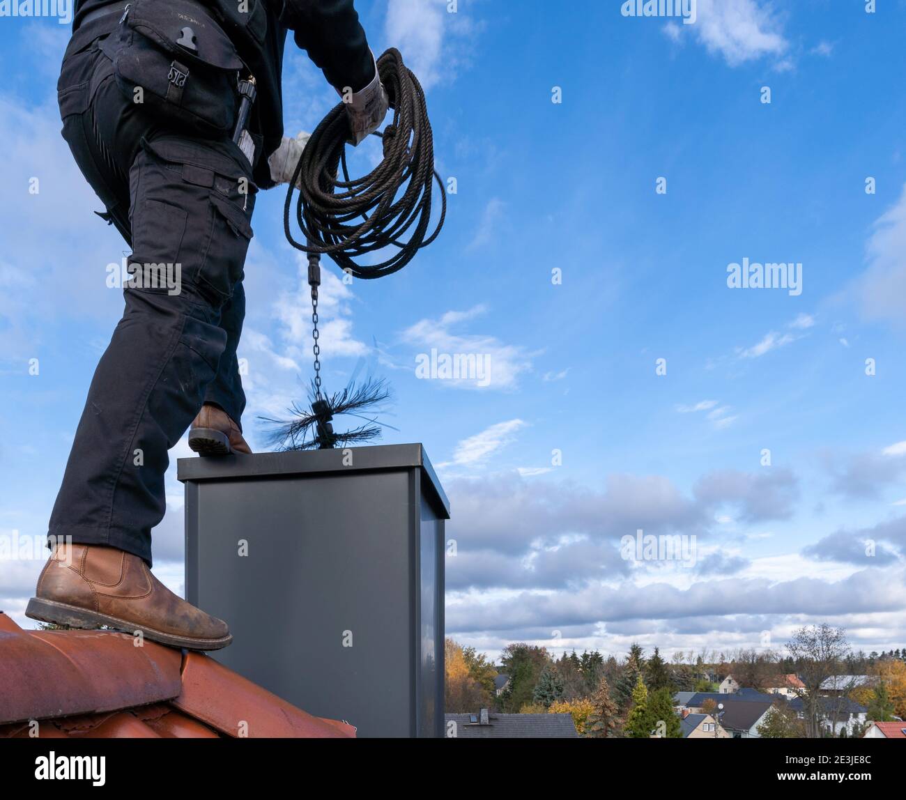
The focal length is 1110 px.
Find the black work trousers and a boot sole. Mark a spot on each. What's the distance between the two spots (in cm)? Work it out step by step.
Black work trousers: at (162, 302), depth ≈ 158.1 cm
Boot sole: at (125, 626), depth ≈ 148.1 cm
Gap across the image ≈ 44.2 cm
Depth gap = 158.1 - 148.1 = 10.0 cm
Total distance = sqrt(gap across the image^2 + depth gap^2) = sqrt(44.2^2 + 10.0^2) = 45.3 cm
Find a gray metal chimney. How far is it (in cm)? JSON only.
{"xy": [326, 580], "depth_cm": 195.3}
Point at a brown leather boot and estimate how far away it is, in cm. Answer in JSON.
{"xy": [120, 599], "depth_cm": 148.7}
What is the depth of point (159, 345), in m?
1.564
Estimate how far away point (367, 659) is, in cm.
189.9
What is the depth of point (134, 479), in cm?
152.2
